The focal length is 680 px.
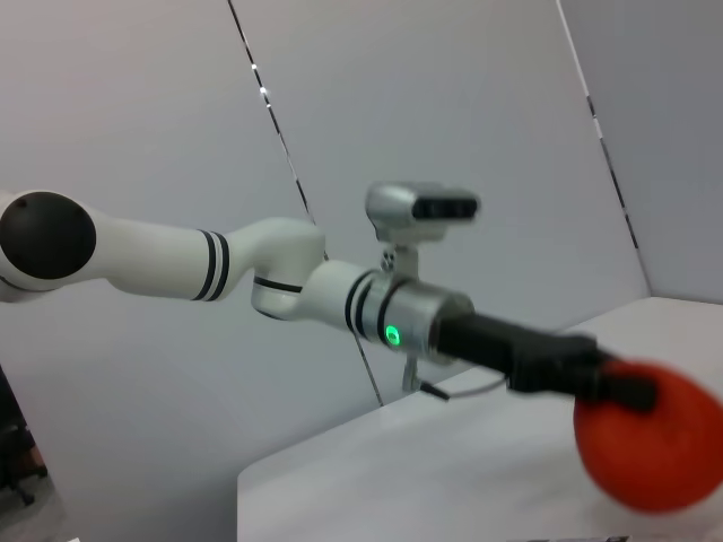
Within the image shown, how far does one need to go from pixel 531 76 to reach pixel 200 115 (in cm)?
42.8

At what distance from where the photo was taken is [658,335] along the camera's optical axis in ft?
2.60

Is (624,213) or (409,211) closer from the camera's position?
(409,211)

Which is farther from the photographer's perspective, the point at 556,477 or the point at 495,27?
the point at 495,27

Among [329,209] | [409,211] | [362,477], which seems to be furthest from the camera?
[329,209]

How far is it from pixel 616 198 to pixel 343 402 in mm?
461

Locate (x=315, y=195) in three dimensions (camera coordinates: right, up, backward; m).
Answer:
(-0.068, 0.098, -0.874)

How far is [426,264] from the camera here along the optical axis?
0.91m

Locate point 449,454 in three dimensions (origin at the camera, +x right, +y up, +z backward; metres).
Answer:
(0.079, -0.180, -0.678)

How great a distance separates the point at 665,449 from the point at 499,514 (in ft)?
0.56

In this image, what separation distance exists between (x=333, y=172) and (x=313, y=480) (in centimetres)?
37.8

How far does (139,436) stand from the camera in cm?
86.0

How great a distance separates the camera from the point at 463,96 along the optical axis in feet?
2.92

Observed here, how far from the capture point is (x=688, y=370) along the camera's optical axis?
668mm

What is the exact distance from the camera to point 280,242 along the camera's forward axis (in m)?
0.59

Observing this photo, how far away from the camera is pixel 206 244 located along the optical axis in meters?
0.56

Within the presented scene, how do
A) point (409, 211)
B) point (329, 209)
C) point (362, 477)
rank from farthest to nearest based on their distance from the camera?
point (329, 209) > point (362, 477) > point (409, 211)

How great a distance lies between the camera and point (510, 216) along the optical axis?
3.017 ft

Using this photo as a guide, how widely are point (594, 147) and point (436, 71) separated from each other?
23.9 cm

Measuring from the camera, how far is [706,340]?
724mm

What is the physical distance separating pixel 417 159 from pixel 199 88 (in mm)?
285

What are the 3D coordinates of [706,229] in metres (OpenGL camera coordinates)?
(0.385, 0.049, -0.787)
